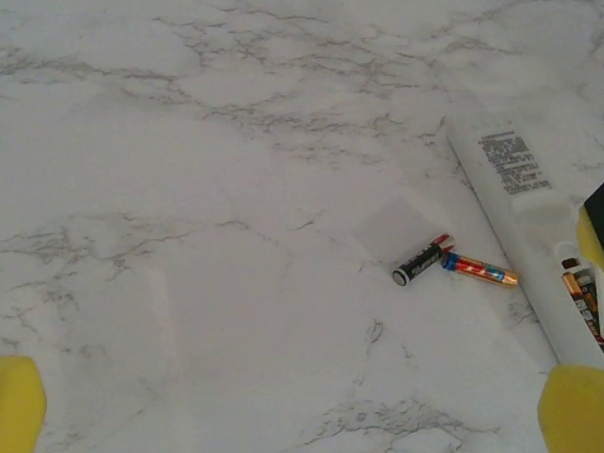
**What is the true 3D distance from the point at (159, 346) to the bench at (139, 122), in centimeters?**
13.7 cm

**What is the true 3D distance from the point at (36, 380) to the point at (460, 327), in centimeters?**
23.0 cm

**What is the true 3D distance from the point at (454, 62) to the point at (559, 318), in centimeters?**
19.5 cm

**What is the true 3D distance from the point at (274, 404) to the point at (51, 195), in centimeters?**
16.4 cm

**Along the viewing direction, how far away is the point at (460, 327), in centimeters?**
27.4 cm

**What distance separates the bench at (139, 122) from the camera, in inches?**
11.7 in

